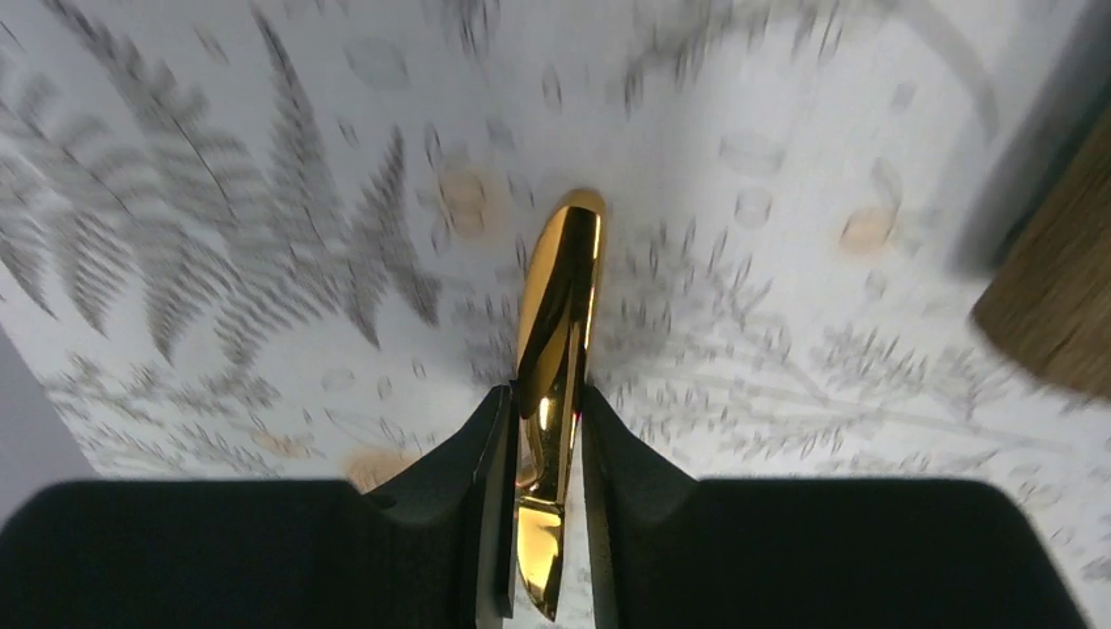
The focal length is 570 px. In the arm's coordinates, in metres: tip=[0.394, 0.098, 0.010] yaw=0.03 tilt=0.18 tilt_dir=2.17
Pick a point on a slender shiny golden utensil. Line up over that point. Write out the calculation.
Slender shiny golden utensil: at (565, 265)
Where the gripper would land: (549, 391)
Error right in the picture ≈ 0.003 m
Error up in the picture ≈ 0.045 m
Picture right, in the arm's axes = (cos(yaw), sin(yaw)) = (cos(0.03), sin(0.03)) = (1.000, 0.030)
Picture up, in the arm's axes = (-sin(yaw), cos(yaw)) = (-0.030, 1.000)
Move = error right × picture right + error up × picture up = 0.003 × (1.000, 0.030) + 0.045 × (-0.030, 1.000) = (0.002, 0.045) m
Target = tip + move = (0.394, 0.098) + (0.002, 0.045) = (0.396, 0.143) m
Distance to move = √(0.002² + 0.045²) = 0.045 m
Lined up already (within 0.02 m)? 0.045 ≥ 0.02, so no
